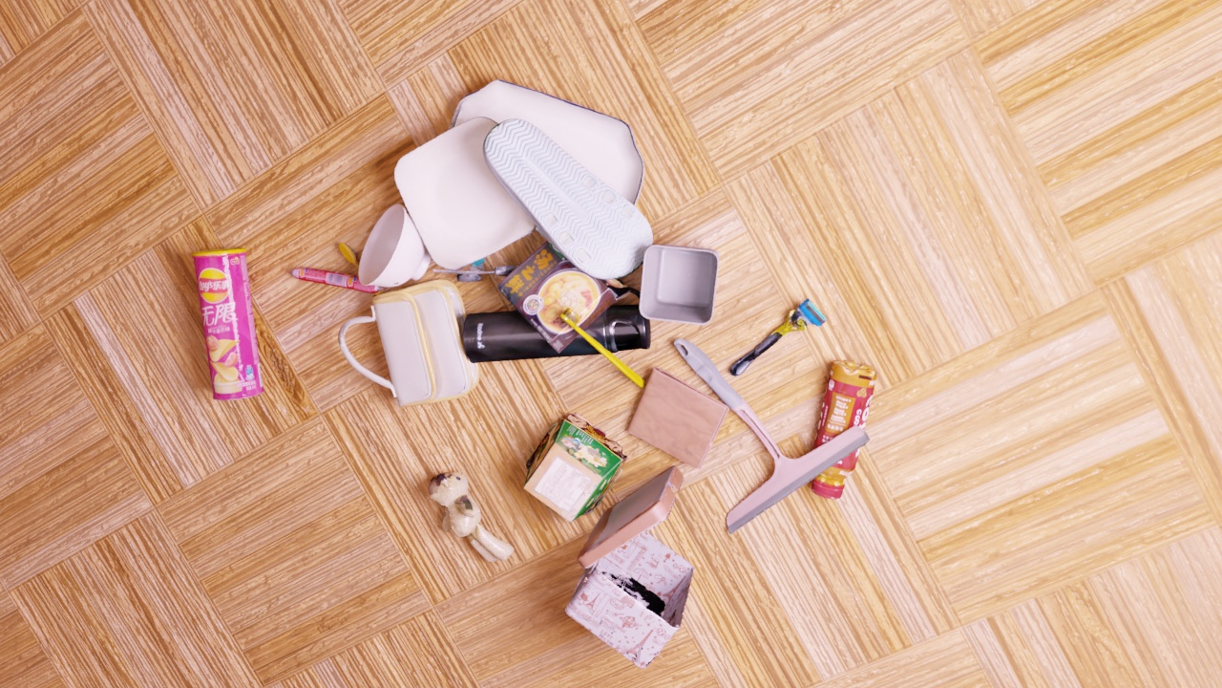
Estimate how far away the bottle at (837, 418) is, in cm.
112.1
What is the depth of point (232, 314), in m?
1.212
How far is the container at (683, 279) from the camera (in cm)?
109.6
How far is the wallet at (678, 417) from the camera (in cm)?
116.2
